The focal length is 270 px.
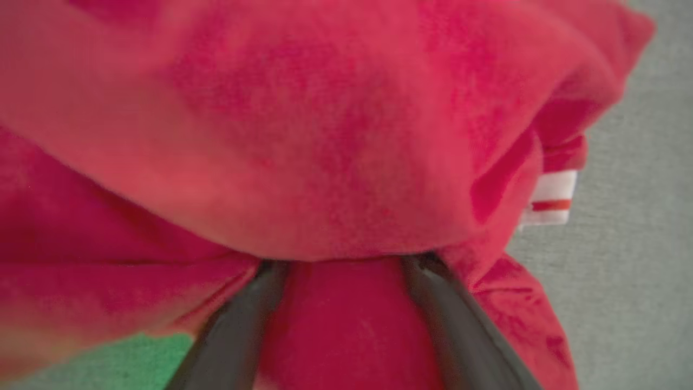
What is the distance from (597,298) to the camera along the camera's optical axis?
0.366 ft

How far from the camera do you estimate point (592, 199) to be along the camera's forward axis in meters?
0.11

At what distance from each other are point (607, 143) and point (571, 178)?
0.088 feet

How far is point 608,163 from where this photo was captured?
0.11m

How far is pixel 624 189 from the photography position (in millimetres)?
108

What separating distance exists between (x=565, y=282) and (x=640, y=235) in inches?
1.70

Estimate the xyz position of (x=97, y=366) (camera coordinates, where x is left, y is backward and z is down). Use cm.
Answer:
(8.7, -8.8, 6.3)

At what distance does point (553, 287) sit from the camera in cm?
10.7

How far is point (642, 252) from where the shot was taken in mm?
113

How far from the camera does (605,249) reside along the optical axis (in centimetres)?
10.9

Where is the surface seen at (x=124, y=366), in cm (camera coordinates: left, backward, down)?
(7.8, -8.9, 6.3)

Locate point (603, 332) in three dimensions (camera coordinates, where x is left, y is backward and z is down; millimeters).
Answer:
(-117, -115, 66)

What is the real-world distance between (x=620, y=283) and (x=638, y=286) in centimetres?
1.2

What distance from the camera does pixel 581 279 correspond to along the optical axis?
4.29 inches

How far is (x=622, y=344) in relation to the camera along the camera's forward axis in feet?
0.39
